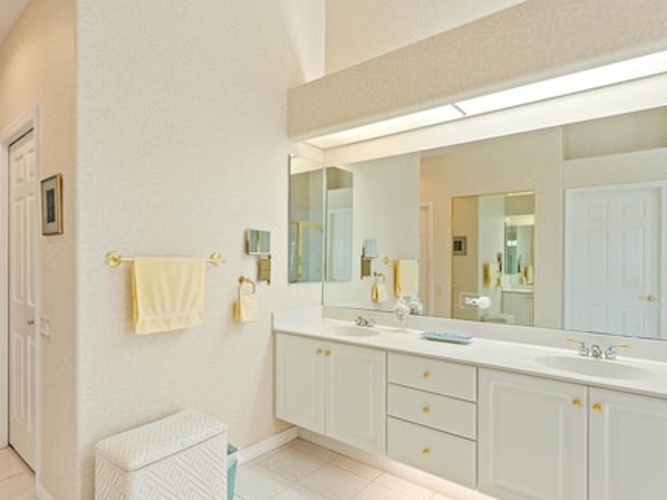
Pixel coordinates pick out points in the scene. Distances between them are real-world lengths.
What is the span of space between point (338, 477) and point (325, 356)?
76 centimetres

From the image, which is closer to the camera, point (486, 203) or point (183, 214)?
point (183, 214)

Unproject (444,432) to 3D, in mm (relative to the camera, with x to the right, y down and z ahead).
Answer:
(556, 944, 2151)

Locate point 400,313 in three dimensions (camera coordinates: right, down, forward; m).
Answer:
(0.43, 0.44, 2.85)

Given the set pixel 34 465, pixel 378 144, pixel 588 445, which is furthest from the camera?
pixel 378 144

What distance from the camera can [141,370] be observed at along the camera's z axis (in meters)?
2.00

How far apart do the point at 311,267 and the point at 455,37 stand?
69.0 inches

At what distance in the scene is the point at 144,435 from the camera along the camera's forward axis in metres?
1.80

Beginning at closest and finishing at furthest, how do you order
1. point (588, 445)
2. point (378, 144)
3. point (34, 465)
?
1. point (588, 445)
2. point (34, 465)
3. point (378, 144)

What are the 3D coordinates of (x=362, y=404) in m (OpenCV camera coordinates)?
(0.16, 0.93, 2.44)

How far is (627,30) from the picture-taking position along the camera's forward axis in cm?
192

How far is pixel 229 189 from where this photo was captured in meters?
2.53

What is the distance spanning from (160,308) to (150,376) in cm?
38

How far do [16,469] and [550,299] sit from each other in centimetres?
338

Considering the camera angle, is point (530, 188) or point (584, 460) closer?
point (584, 460)

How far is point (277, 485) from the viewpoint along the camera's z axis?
2397 mm

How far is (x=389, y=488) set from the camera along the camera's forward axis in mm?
2457

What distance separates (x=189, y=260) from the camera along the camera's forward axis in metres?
2.17

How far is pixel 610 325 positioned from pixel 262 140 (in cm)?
228

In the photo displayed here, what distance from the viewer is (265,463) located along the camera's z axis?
2636mm

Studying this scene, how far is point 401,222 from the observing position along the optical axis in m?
3.00

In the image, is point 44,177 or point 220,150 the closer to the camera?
point 44,177

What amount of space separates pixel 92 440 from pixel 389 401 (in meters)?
1.56
